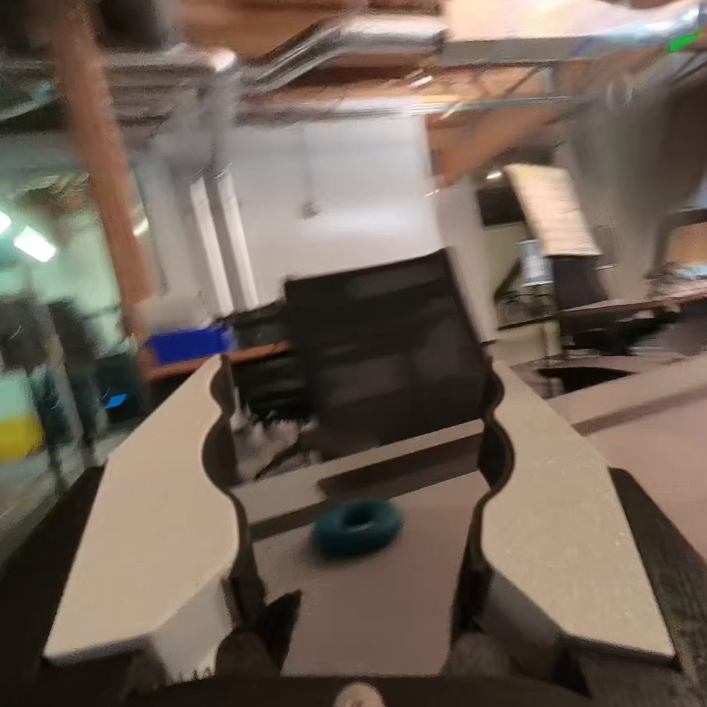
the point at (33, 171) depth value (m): 3.57
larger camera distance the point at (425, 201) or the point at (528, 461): point at (425, 201)
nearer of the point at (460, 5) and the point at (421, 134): point at (460, 5)
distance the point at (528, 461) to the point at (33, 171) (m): 4.41
